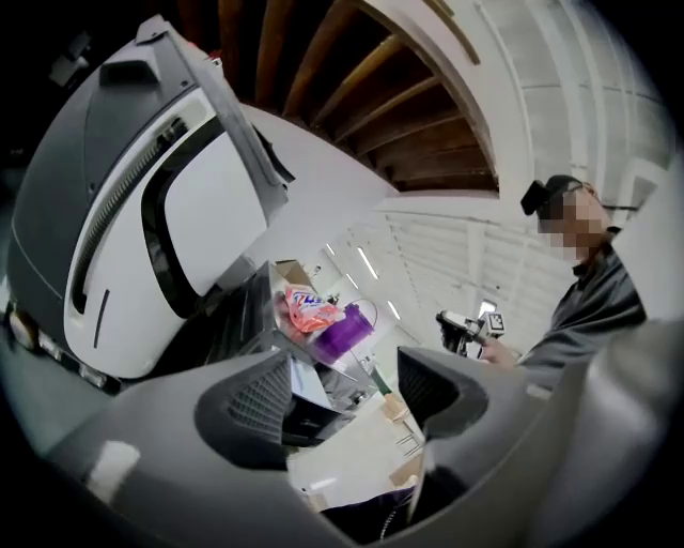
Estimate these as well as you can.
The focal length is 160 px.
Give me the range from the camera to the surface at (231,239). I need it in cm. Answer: ~34 cm.
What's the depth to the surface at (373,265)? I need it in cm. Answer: ~472 cm.
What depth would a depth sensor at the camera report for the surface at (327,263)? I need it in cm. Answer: ~640 cm.
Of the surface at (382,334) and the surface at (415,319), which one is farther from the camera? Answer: The surface at (382,334).
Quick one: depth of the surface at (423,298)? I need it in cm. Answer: ~365 cm.
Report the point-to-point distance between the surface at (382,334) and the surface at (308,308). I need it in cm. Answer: ~697 cm.
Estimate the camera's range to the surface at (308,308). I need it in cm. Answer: ~47 cm.
